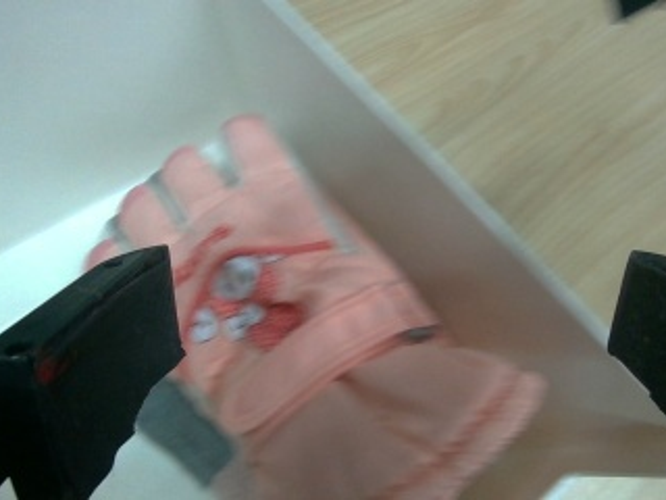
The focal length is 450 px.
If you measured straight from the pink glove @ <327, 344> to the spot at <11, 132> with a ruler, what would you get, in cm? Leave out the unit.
20.1

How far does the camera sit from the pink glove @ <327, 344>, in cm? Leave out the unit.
14.5

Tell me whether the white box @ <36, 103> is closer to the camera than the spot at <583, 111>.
Yes.

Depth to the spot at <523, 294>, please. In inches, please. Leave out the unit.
7.9

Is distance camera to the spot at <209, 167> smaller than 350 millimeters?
Yes.

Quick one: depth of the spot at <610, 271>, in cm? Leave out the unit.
30.3

